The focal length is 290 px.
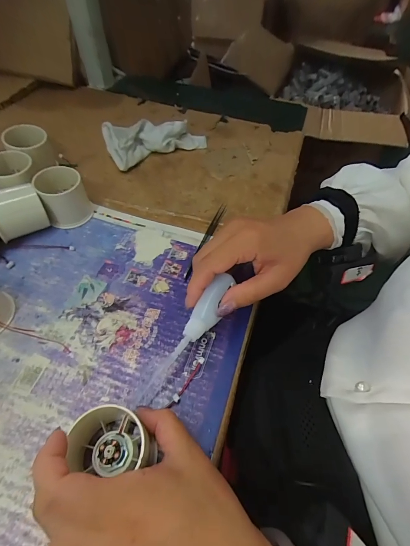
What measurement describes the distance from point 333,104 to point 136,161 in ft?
4.276

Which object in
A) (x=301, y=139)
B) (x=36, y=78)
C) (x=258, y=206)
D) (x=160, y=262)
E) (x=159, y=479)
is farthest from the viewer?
(x=36, y=78)

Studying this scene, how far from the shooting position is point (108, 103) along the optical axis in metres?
0.554

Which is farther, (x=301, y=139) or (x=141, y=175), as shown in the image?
(x=301, y=139)

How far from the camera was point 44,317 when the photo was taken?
281 mm

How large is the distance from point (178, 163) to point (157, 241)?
0.162 metres

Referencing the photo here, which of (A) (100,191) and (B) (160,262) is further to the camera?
(A) (100,191)

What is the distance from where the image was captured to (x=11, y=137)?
14.21 inches

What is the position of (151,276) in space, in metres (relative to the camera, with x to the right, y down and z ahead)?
(-0.058, 0.004, 0.316)

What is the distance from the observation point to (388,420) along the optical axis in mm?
184

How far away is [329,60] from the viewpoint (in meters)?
1.432

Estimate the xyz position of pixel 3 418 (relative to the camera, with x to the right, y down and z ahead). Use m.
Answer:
(-0.159, 0.115, 0.229)

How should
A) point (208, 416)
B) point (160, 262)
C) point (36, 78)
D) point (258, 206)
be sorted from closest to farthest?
point (208, 416), point (160, 262), point (258, 206), point (36, 78)

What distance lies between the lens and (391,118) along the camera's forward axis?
111.1 cm

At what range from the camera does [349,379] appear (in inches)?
8.67

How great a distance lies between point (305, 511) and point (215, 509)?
7.6 cm

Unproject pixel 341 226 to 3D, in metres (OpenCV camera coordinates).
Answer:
(0.135, -0.046, 0.286)

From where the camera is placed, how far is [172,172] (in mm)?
428

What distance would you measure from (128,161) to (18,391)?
0.313 m

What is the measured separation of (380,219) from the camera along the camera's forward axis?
299 mm

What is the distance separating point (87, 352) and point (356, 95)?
174.8cm

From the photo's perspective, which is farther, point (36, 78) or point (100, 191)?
point (36, 78)

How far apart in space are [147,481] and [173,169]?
15.07 inches
